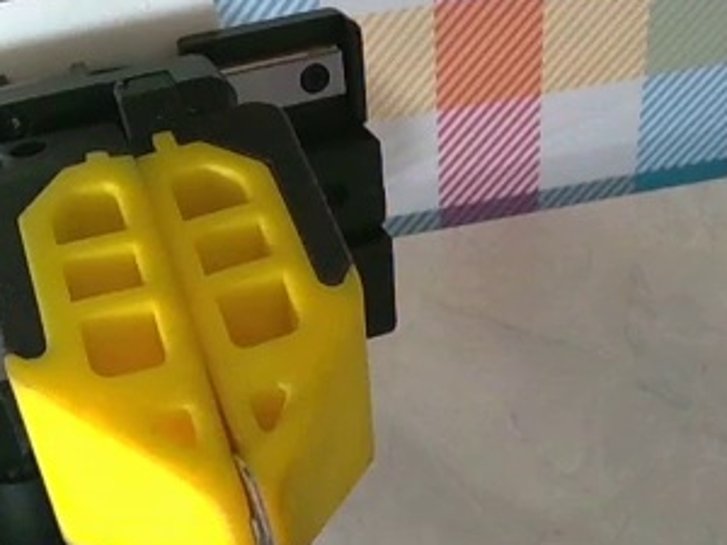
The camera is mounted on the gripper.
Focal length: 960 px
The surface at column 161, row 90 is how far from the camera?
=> The surface at column 161, row 90 sits about 0.160 metres away.
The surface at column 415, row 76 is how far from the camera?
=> The surface at column 415, row 76 sits about 0.756 metres away.
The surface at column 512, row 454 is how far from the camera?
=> The surface at column 512, row 454 sits about 0.535 metres away.
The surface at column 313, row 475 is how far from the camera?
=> The surface at column 313, row 475 sits about 0.118 metres away.
